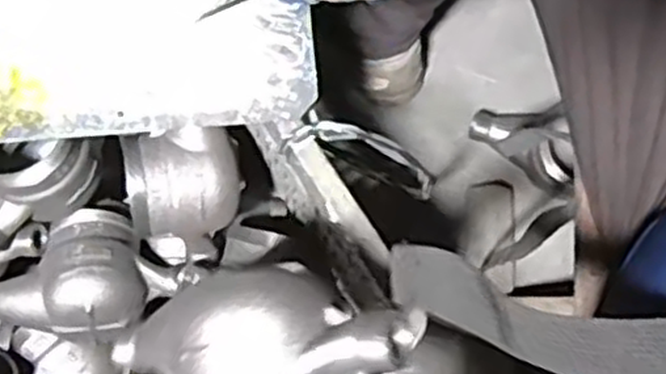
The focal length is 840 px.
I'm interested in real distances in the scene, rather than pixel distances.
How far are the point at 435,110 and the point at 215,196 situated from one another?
0.925 feet

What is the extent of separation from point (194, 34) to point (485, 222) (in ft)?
1.130

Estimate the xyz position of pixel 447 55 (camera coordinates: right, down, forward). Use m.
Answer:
(0.107, -0.123, 0.788)

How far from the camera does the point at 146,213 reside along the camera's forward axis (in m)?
0.598

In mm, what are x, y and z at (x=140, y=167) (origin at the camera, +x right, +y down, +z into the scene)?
(-136, -14, 585)

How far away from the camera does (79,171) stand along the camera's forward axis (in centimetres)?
60.3

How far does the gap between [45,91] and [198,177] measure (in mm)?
131

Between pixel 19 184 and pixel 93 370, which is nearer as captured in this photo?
pixel 19 184

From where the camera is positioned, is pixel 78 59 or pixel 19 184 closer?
pixel 78 59

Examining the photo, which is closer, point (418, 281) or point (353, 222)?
point (418, 281)

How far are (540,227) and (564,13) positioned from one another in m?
0.156

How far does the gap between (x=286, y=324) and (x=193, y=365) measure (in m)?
0.044

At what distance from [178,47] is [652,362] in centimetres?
32.8

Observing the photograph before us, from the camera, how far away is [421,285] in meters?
0.352

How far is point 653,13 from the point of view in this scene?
1.272 ft

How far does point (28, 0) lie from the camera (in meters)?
0.507

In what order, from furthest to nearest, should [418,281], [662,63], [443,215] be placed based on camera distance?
[443,215], [662,63], [418,281]

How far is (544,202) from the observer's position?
752mm

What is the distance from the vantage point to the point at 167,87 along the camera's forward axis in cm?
49.9

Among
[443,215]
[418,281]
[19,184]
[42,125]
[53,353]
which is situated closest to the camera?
[418,281]

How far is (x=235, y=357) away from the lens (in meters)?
0.358

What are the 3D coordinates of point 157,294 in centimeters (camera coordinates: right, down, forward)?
(-13.5, 8.3, 64.2)

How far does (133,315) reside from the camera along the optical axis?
0.618 meters
